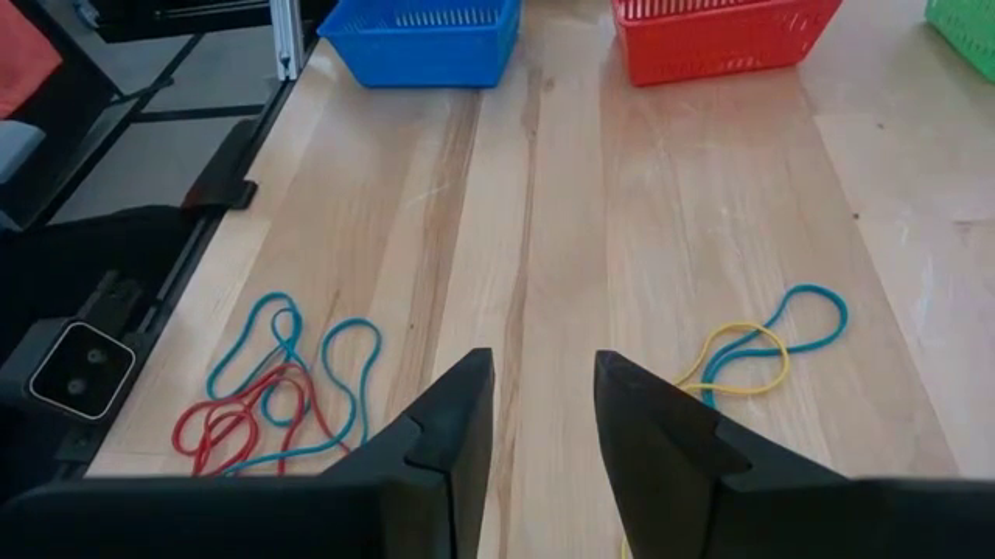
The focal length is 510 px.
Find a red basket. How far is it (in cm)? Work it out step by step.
Location: (689, 39)
Edge pixels: (621, 42), (813, 42)
Span in the image = 813 - 621 = 192 px
Actual span ~ 13.5 cm
Distance from the camera = focal length * actual span / span in the image = 510 * 13.5 / 192 = 35.9 cm
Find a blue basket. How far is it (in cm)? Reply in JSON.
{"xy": [412, 44], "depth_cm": 38.7}
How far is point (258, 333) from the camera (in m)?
0.30
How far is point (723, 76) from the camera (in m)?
0.38
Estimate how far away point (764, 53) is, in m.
0.36
